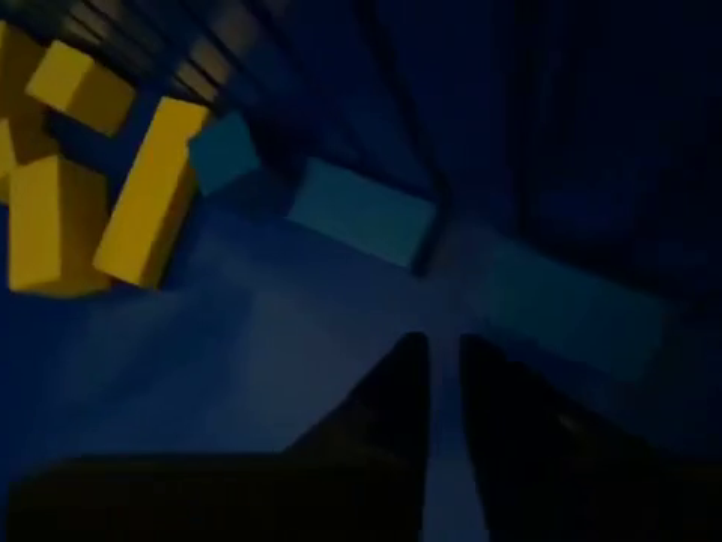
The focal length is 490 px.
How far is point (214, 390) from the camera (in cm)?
21.0
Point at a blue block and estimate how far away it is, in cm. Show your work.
Pixel: (349, 208)
Endpoints: (301, 189), (423, 238)
Apparent size = √((423 − 301)² + (238 − 189)²) = 131 px
True size ≈ 5.8 cm
Distance = focal length × true size / apparent size = 490 × 5.8 / 131 = 21.7 cm
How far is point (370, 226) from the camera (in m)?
0.201
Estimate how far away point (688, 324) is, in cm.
16.7
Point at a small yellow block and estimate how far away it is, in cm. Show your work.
Pixel: (74, 85)
Endpoints: (68, 115), (97, 63)
Apparent size = √((97 − 68)² + (115 − 63)²) = 60 px
True size ≈ 3.0 cm
Distance = focal length × true size / apparent size = 490 × 3.0 / 60 = 24.5 cm
